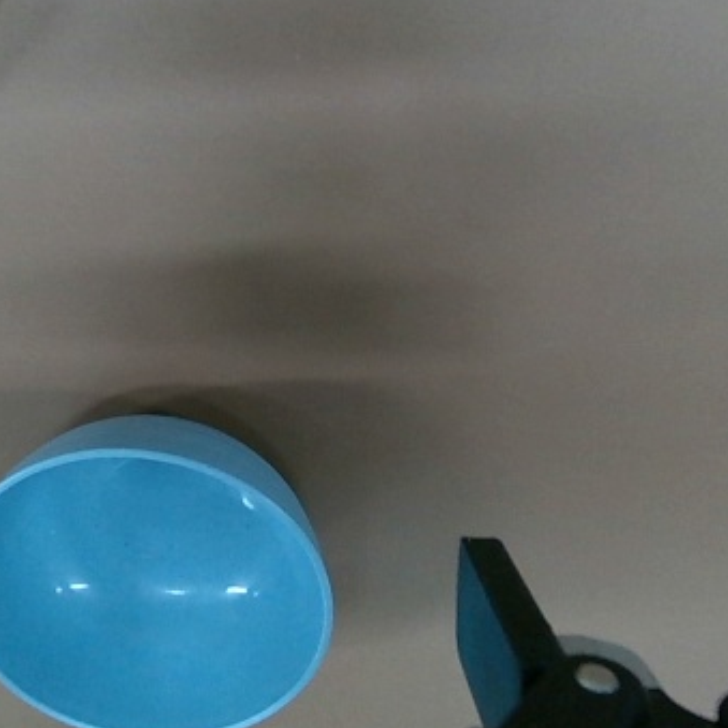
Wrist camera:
Give the two-axis move, ignoring depth, that centers the gripper on the blue bowl at x=155, y=598.
Left 1.4 inches, down 3.9 inches.

Along the line the hand is pointing, how far ahead of the fingertips does the blue bowl at x=155, y=598 lie?
6.6 inches.

